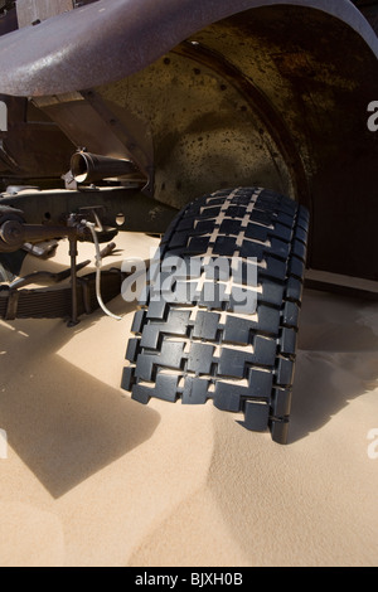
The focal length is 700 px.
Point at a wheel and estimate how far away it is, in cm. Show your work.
Location: (226, 309)
Endpoints: (203, 402), (251, 188)
Size in the image = √((251 - 203)² + (402 - 188)²) = 219 px
Actual size ≈ 37.5 cm
Distance = focal length · actual size / size in the image = 700 · 37.5 / 219 = 119.9 cm
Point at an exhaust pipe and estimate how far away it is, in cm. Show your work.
Location: (98, 168)
Endpoints: (71, 166), (137, 169)
Size in the image = √((137 - 71)² + (169 - 166)²) = 66 px
Actual size ≈ 14.0 cm
Distance = focal length · actual size / size in the image = 700 · 14.0 / 66 = 148.5 cm
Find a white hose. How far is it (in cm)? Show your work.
Location: (98, 272)
Endpoints: (90, 222), (111, 318)
Size in the image = √((111 - 90)² + (318 - 222)²) = 98 px
Actual size ≈ 19.5 cm
Distance = focal length · actual size / size in the image = 700 · 19.5 / 98 = 139.3 cm
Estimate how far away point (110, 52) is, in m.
0.945
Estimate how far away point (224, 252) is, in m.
1.260
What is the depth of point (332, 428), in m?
1.200
